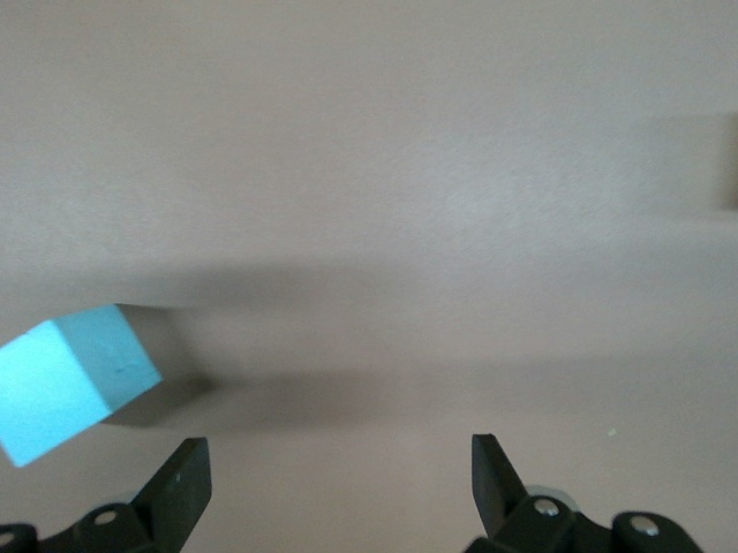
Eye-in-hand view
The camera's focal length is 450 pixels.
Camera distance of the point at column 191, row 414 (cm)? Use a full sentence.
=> From the viewpoint of this photo, the point at column 191, row 414 is 29.3 cm away.
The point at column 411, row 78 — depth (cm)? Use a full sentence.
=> The point at column 411, row 78 sits 27.6 cm from the camera.
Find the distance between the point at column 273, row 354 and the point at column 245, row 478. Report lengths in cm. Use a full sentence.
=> Between the point at column 273, row 354 and the point at column 245, row 478, the distance is 8.7 cm.
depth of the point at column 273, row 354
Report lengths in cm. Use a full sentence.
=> The estimated depth of the point at column 273, row 354 from the camera is 28.9 cm.
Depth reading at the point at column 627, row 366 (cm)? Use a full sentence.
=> The depth of the point at column 627, row 366 is 28.9 cm.
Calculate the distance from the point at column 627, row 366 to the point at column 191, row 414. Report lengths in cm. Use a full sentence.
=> As the crow flies, the point at column 627, row 366 to the point at column 191, row 414 is 28.7 cm.
